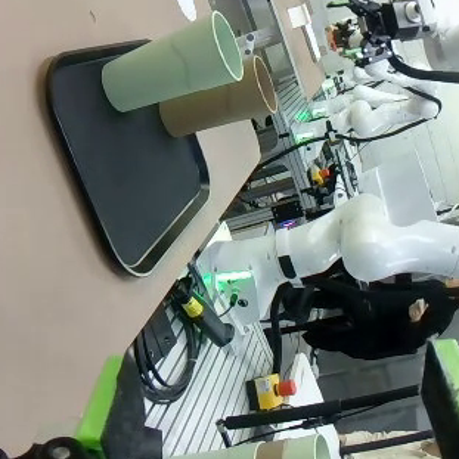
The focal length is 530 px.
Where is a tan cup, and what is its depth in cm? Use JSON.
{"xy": [251, 98], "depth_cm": 71.6}
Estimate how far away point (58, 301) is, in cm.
44.7
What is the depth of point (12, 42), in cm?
48.0
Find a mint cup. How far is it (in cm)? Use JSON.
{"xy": [195, 58], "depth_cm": 58.2}
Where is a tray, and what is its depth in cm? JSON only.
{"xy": [142, 179], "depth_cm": 66.4}
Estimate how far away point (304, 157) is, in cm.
257.3
